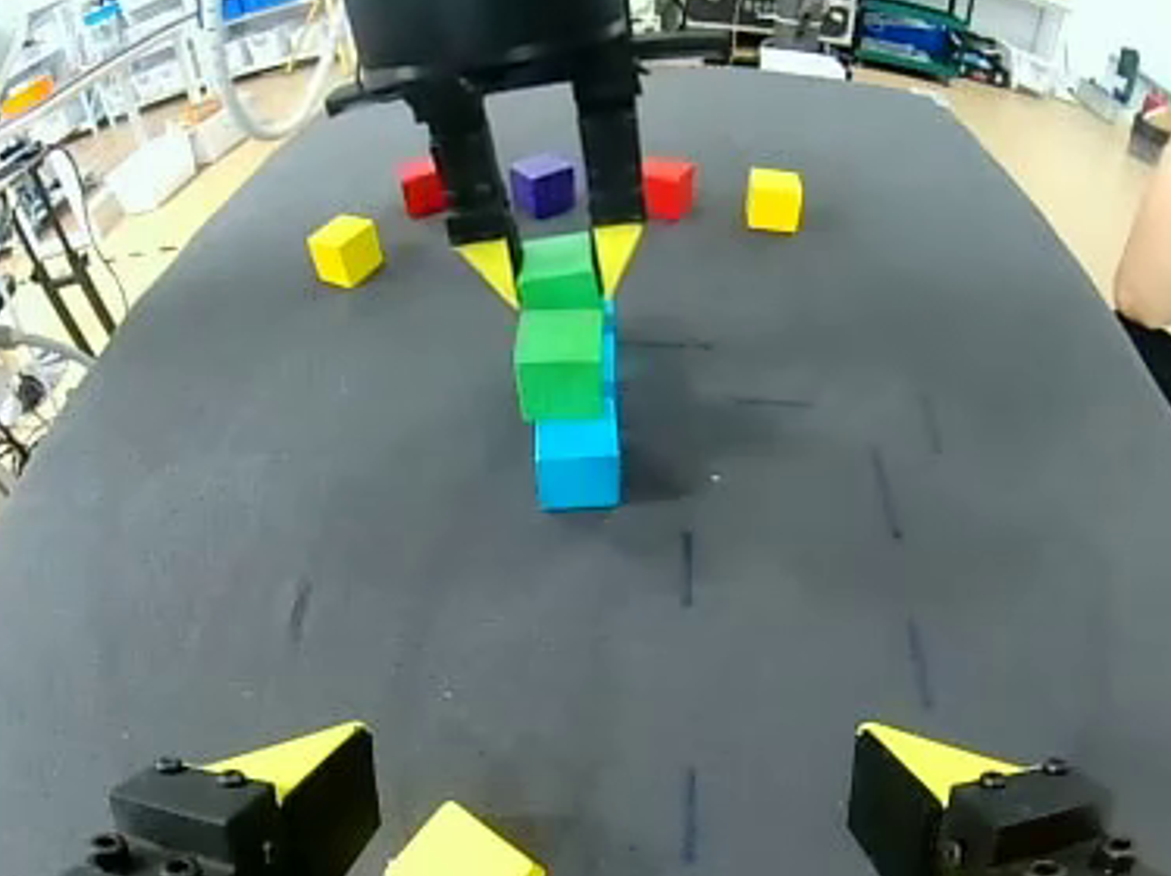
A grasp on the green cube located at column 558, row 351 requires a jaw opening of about 30 millimetres.
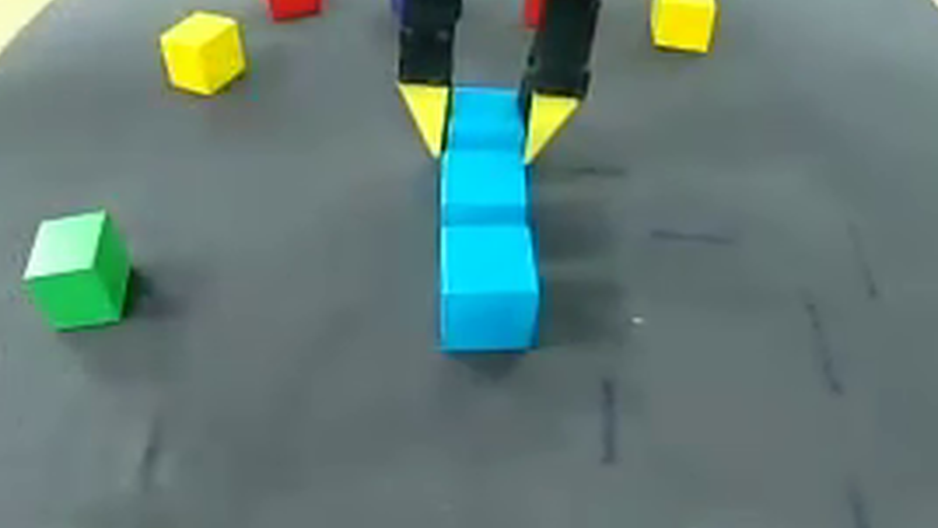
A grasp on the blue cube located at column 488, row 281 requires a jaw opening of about 29 millimetres.
